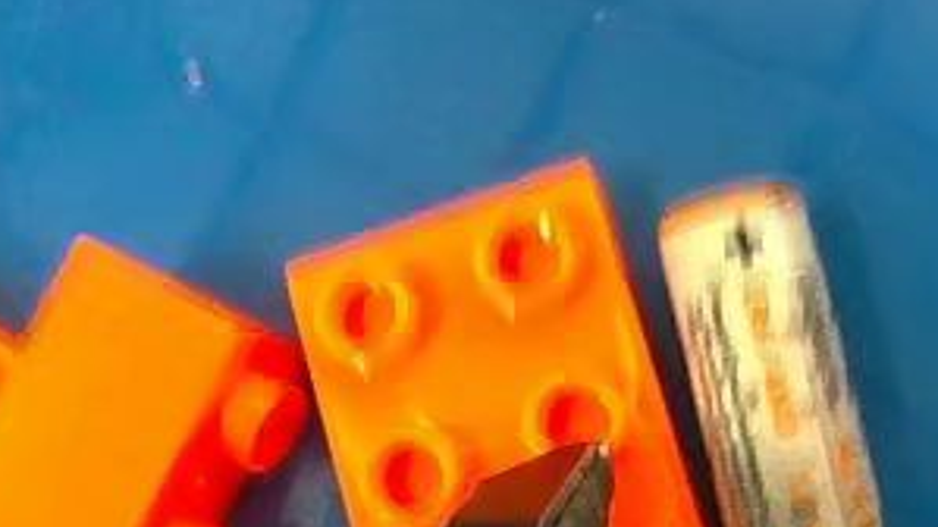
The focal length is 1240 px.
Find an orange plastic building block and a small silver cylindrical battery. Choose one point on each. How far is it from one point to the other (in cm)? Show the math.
Orange plastic building block: at (487, 384), depth ≈ 11.6 cm
Small silver cylindrical battery: at (792, 459), depth ≈ 11.2 cm
Offset in the image plane ≈ 2.9 cm
Depth offset = 11.6 - 11.2 = 0.4 cm
Straight-line distance = √(offset in the image plane² + depth offset²) = √(2.9² + 0.4²) = 2.9 cm
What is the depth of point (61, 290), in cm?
12.0
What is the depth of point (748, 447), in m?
0.11
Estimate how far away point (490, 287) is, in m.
0.12
